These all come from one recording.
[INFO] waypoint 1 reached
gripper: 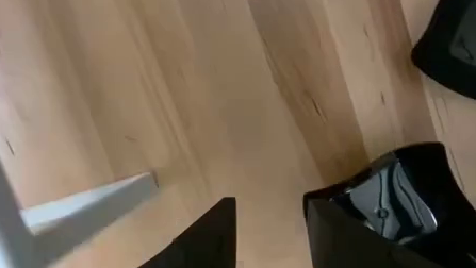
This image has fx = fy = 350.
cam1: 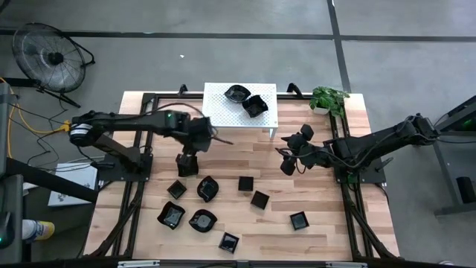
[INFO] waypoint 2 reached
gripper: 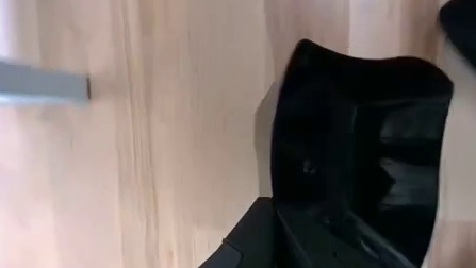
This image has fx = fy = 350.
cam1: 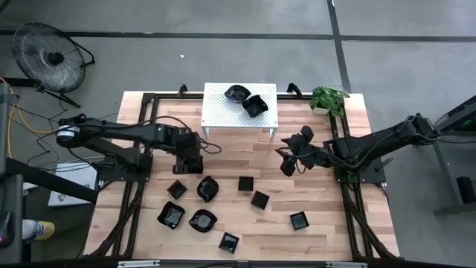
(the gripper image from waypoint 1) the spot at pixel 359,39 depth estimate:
22.2 cm
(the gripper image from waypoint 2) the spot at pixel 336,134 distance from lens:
13.8 cm
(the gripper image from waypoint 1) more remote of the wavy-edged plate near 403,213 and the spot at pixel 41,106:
The spot at pixel 41,106
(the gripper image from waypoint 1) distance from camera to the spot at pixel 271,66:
23.2 cm
